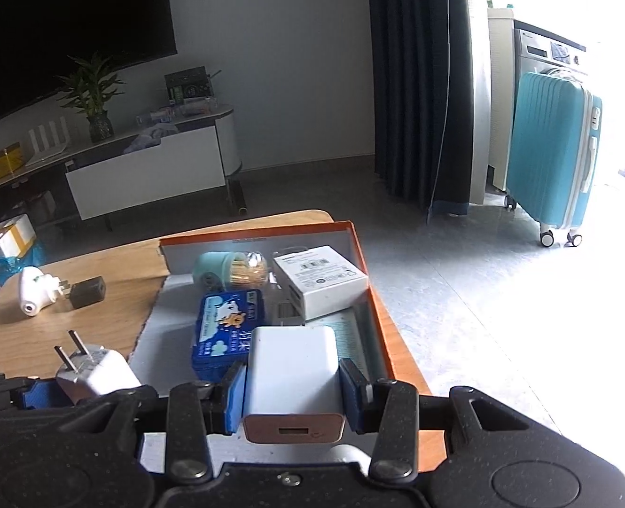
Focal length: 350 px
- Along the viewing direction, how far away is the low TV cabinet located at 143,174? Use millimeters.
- About 1192 mm from the camera.
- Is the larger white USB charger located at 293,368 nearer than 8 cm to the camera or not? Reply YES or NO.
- NO
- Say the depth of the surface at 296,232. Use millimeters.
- Roughly 383 mm from the viewpoint.
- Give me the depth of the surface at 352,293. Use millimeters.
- It's roughly 282 mm from the lens.
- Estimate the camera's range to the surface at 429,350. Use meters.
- 0.780 m, roughly.
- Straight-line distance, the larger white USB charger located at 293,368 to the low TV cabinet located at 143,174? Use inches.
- 51.0 in or so.
